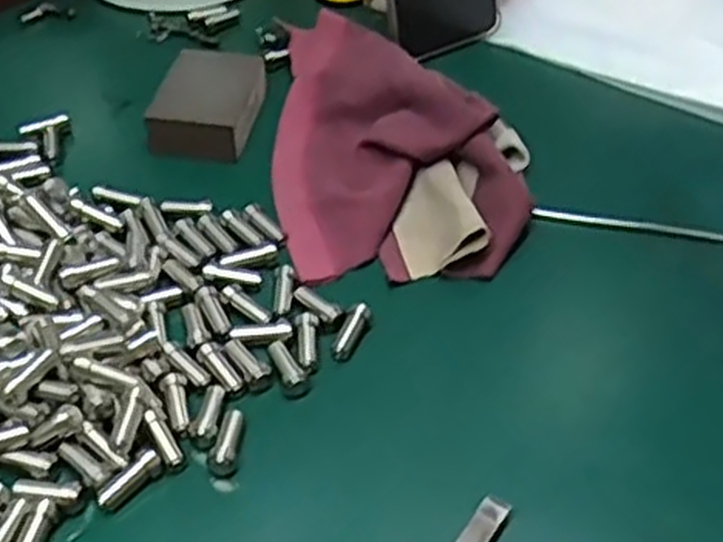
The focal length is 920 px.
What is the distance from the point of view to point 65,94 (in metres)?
0.557

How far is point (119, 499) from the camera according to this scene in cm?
34.9

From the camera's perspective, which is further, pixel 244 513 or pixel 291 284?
pixel 291 284

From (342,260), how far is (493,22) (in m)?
0.251

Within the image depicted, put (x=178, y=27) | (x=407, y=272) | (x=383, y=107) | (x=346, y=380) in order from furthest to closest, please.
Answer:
(x=178, y=27)
(x=383, y=107)
(x=407, y=272)
(x=346, y=380)

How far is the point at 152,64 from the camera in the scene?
586 millimetres

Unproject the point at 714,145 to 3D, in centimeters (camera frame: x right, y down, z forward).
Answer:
(19.6, -6.9, 51.3)

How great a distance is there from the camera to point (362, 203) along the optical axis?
0.466 m

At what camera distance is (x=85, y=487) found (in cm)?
34.9

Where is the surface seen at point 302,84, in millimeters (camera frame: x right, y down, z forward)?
(-36, -113, 558)

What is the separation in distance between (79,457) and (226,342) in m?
0.079

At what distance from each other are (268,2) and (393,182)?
233 millimetres

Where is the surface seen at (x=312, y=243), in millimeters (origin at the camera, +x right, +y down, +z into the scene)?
(-24, -14, 458)

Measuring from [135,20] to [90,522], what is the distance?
0.384 meters

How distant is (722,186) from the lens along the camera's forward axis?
50.2 centimetres

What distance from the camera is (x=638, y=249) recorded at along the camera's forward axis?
44.1 cm

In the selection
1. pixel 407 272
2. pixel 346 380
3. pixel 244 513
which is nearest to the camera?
pixel 244 513

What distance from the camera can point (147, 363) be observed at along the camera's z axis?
1.289 feet

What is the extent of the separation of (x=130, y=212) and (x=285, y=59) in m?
0.164

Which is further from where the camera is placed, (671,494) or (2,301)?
(671,494)

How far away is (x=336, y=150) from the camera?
49.9 cm

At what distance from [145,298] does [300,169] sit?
12.2 centimetres

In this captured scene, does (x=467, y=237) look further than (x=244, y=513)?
Yes
